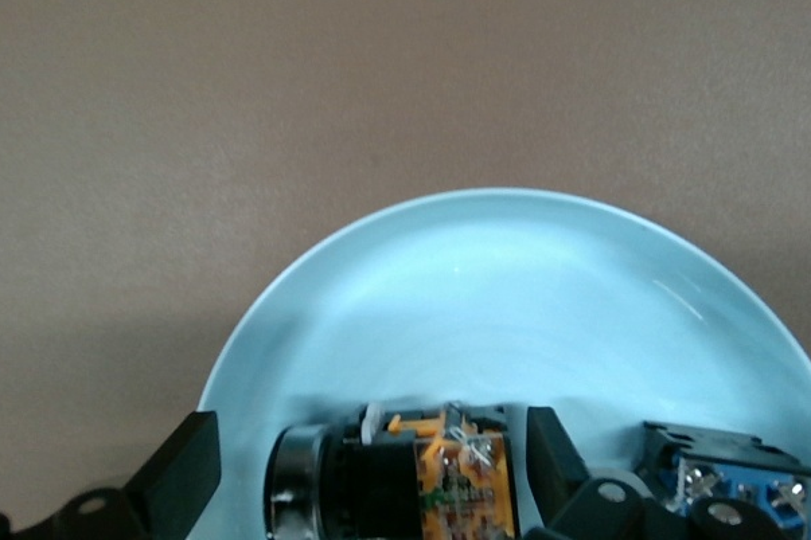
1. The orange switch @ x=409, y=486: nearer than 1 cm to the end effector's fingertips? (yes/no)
No.
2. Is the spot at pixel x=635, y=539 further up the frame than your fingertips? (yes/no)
No.
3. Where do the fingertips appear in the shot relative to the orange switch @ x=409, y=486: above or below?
Above.
